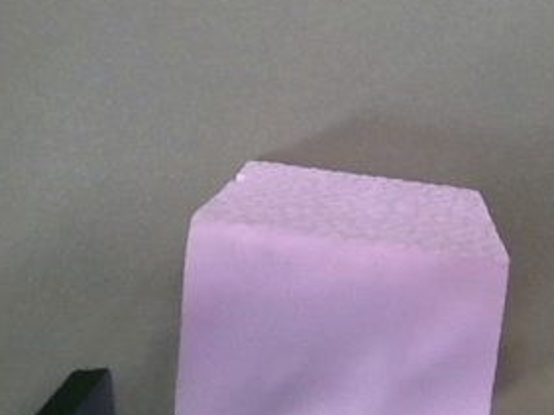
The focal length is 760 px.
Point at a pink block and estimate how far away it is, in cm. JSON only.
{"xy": [344, 294], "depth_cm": 13.8}
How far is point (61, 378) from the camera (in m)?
0.204
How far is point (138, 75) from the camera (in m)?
0.195
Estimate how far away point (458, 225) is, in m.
0.160
